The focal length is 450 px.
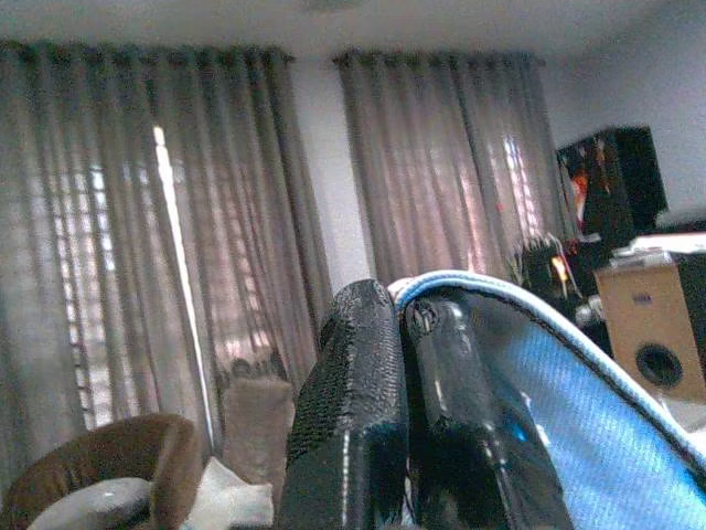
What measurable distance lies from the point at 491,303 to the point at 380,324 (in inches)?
1.37

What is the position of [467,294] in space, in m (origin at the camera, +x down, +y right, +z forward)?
(0.007, 0.024, 0.096)

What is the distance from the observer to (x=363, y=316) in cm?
7.6

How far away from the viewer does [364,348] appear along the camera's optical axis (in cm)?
6.8

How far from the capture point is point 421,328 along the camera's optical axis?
7.7cm

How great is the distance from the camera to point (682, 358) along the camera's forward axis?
962 mm

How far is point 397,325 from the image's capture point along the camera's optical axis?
77 millimetres

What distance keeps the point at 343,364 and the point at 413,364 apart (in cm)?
1.4

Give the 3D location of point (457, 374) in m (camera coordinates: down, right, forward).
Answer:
(0.016, 0.015, 0.066)

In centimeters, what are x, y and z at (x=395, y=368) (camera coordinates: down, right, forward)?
(1.5, 0.6, 6.5)

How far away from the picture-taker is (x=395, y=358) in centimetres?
6.7

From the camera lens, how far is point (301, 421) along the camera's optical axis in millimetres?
62

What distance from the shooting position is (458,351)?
7.0cm

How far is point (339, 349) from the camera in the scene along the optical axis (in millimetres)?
69
